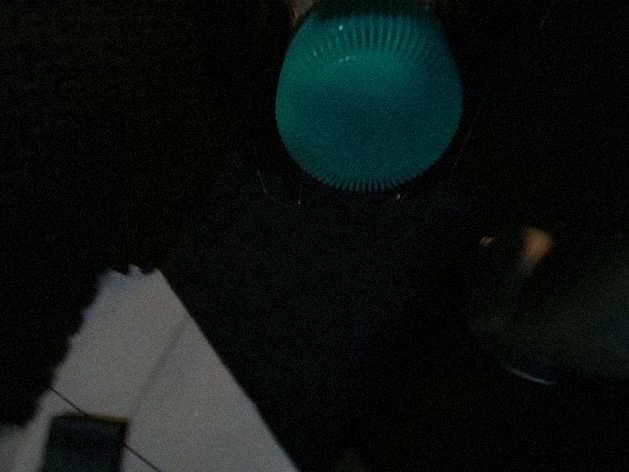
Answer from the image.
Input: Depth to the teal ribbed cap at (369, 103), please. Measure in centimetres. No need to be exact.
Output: 6
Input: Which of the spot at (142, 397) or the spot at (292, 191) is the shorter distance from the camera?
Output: spot at (292, 191)
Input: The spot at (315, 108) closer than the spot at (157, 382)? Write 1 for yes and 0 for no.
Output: 1
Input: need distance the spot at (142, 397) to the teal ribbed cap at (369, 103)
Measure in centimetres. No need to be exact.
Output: 71
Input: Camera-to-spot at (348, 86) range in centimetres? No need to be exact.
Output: 6
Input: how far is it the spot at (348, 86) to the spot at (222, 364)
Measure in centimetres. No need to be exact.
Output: 63
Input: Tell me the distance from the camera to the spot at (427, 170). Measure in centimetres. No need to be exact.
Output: 8
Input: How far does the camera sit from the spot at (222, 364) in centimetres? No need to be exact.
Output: 63
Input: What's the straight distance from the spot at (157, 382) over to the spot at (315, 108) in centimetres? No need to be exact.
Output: 69
